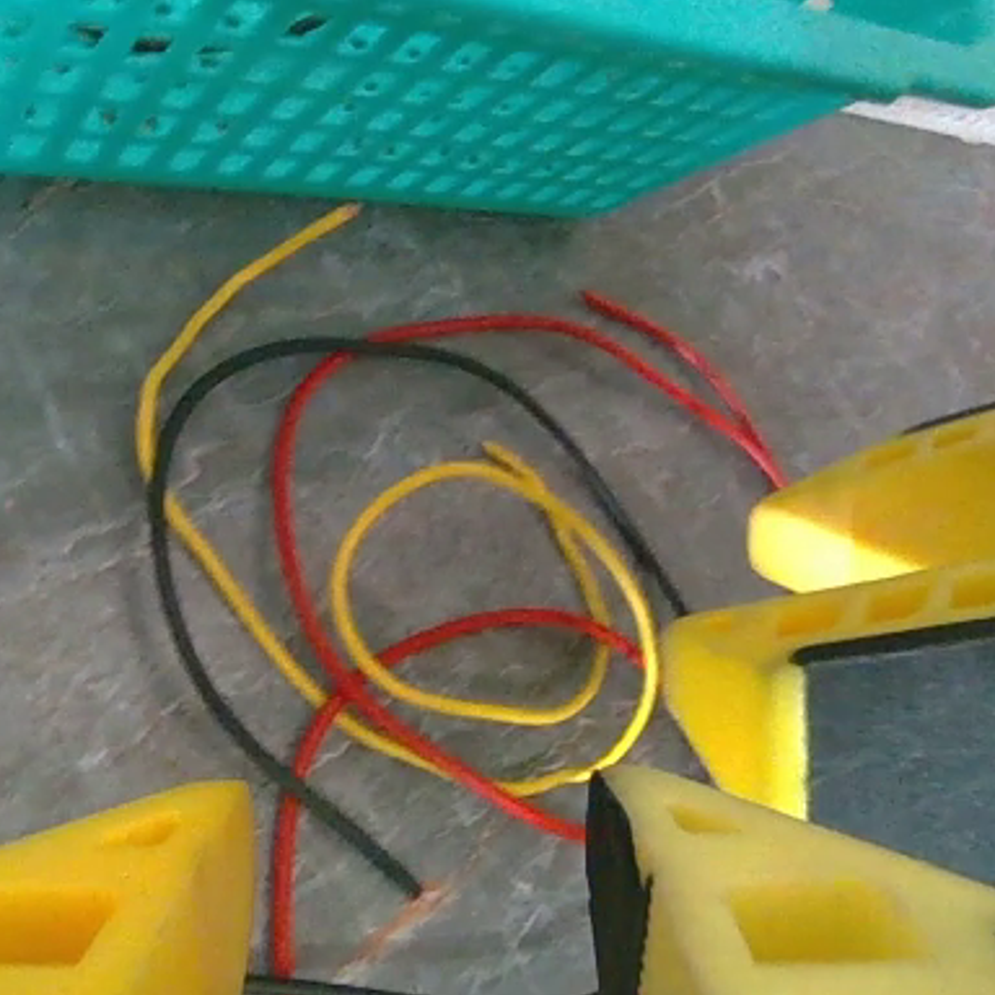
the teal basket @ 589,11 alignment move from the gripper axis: right by 2.4 centimetres, then up by 6.5 centimetres
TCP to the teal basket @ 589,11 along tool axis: 9.0 centimetres
